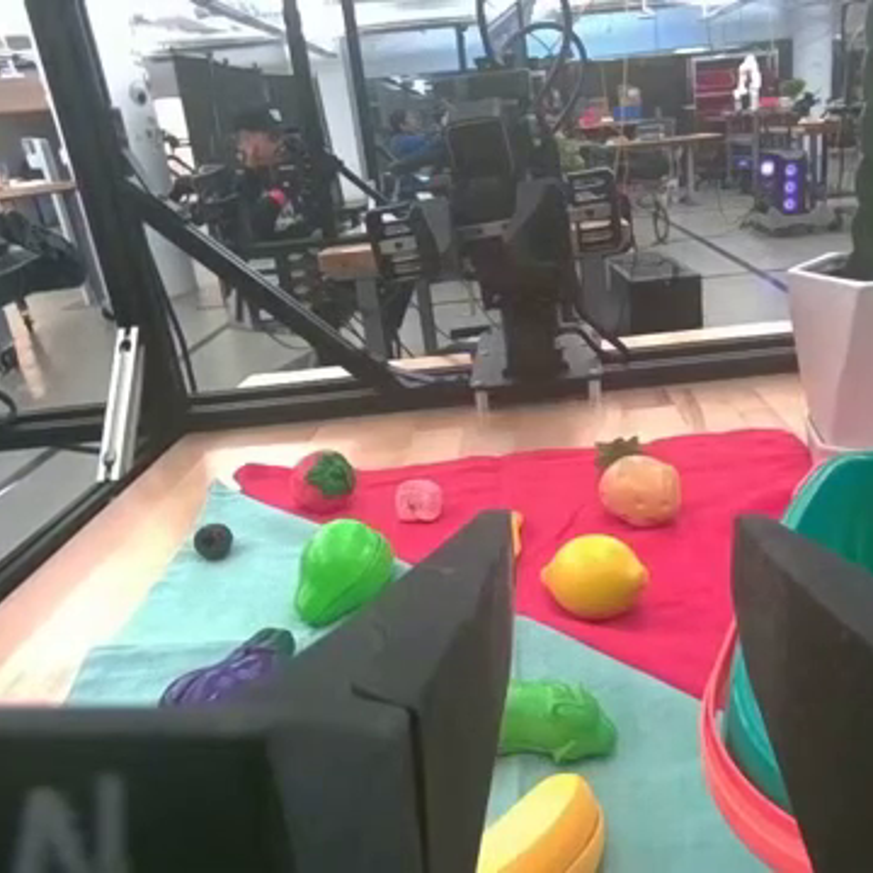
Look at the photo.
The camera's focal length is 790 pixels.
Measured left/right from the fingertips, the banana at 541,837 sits 1.6 cm to the left.
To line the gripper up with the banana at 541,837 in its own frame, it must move 15.9 cm down.
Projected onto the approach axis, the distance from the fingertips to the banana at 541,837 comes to 10.0 cm.
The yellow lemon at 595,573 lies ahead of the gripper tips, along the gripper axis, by 25.8 cm.
